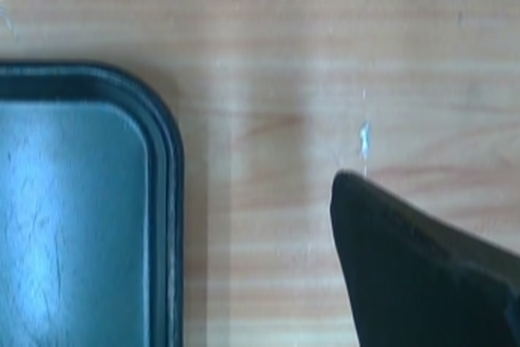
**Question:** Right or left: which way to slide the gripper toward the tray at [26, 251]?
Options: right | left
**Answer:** left

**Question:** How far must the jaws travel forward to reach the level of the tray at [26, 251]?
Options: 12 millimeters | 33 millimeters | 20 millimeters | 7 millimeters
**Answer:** 33 millimeters

